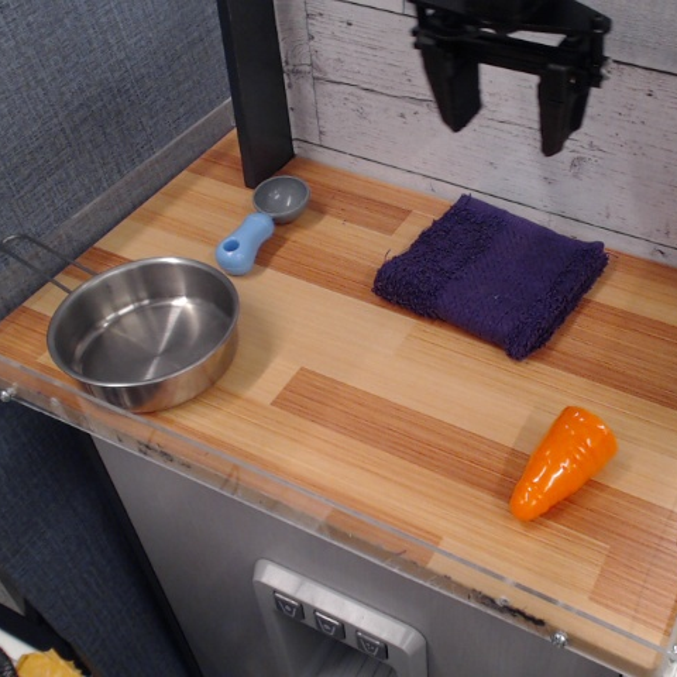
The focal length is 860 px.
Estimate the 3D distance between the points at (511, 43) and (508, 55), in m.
0.007
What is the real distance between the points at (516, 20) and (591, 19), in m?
0.033
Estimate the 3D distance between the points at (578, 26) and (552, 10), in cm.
1.9
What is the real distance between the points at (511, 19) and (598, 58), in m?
0.043
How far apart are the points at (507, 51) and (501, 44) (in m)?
0.006
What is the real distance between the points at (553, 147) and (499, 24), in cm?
6.5
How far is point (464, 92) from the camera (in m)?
0.441
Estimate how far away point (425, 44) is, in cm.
41.3
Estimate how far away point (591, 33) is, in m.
0.369
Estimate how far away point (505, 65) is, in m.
0.408
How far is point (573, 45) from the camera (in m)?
0.383
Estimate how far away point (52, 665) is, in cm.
26.4
